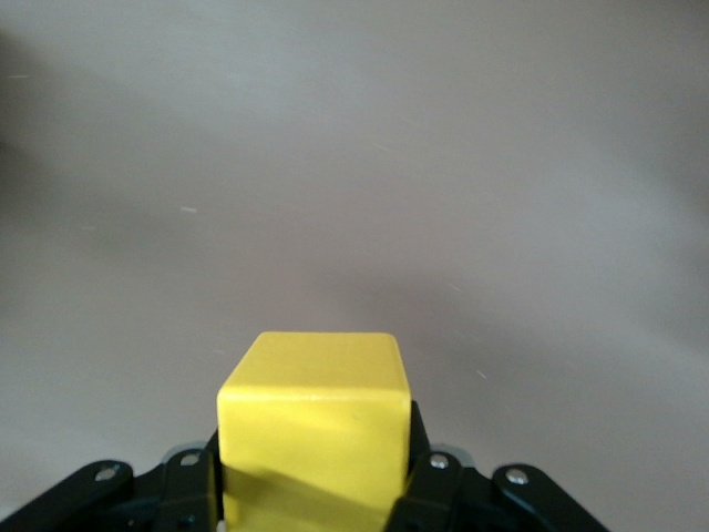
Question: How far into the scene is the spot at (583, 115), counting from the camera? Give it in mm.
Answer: About 382 millimetres.

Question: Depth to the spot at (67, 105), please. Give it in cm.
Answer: About 39.0 centimetres.

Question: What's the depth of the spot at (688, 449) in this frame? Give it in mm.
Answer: About 455 millimetres.

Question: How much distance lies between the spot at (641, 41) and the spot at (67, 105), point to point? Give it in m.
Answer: About 0.515 metres.

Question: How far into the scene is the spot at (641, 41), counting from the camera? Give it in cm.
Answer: About 36.7 centimetres.

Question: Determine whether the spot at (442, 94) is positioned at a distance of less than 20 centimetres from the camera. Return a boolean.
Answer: False

